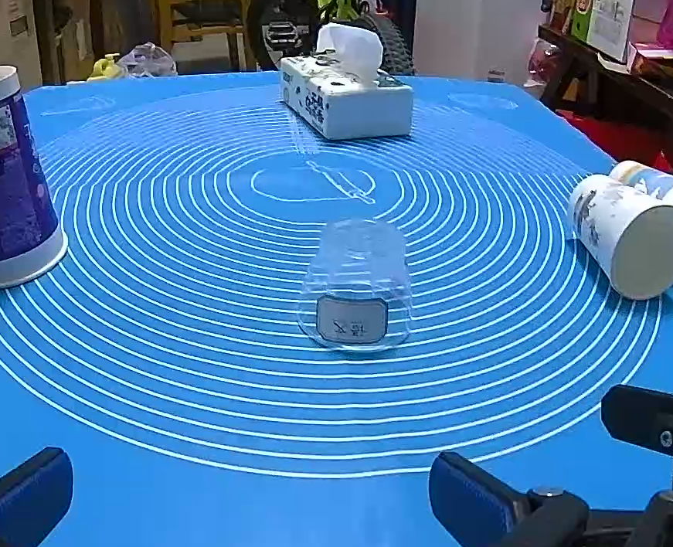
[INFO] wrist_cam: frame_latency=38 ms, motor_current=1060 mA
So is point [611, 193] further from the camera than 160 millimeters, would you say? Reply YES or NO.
YES
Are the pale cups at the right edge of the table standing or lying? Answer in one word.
Lying
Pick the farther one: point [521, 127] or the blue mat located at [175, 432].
point [521, 127]
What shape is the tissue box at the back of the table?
A rectangular box
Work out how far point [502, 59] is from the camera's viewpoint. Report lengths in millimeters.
1551 millimeters
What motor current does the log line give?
1060 mA
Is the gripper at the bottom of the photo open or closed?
It is open
